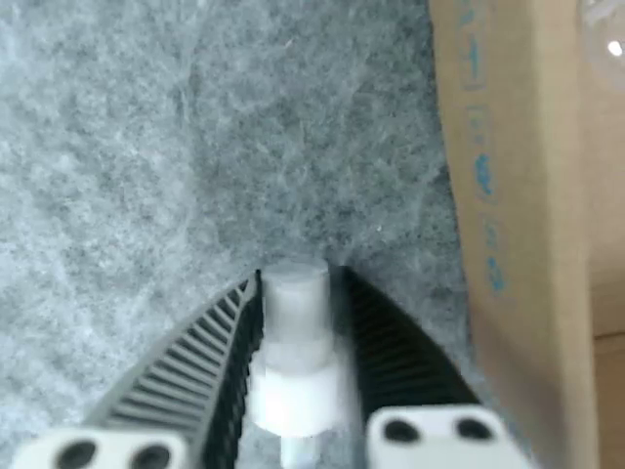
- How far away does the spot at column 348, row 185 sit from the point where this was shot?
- It's 5.0 in away.
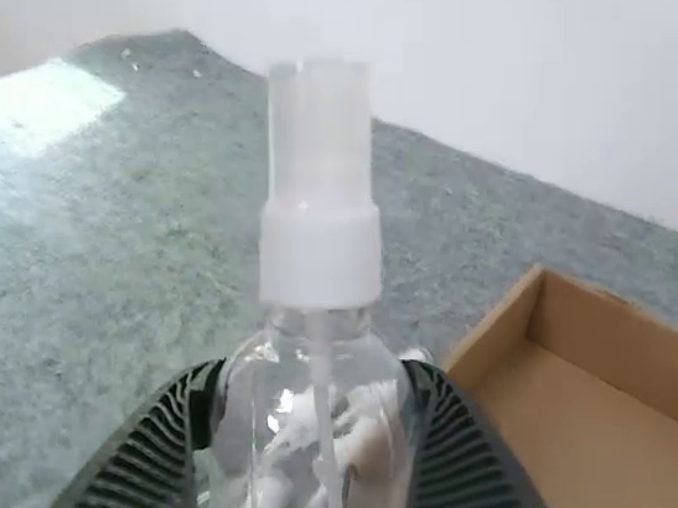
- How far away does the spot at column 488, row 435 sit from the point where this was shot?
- It's 3.8 in away.
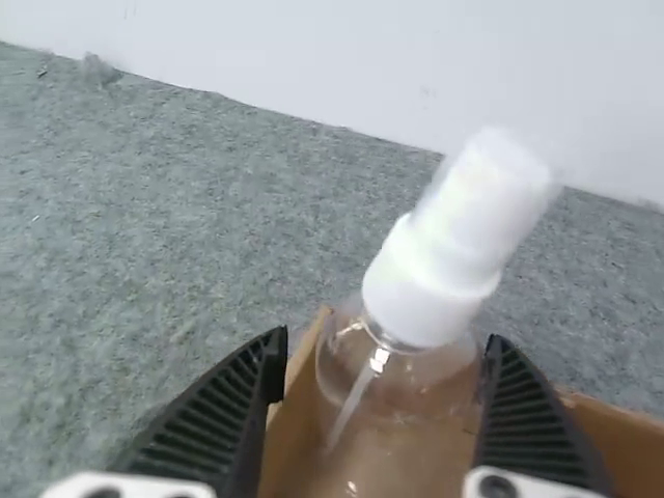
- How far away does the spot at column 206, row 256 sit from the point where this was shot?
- It's 9.7 in away.
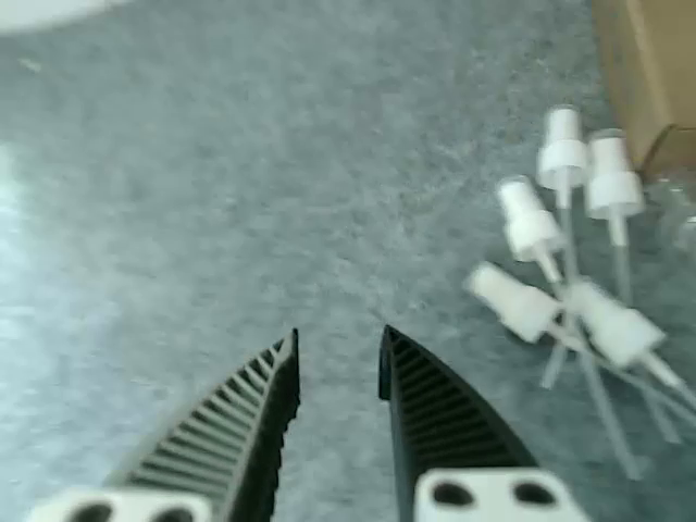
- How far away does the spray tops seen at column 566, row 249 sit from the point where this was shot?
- It's 9.0 in away.
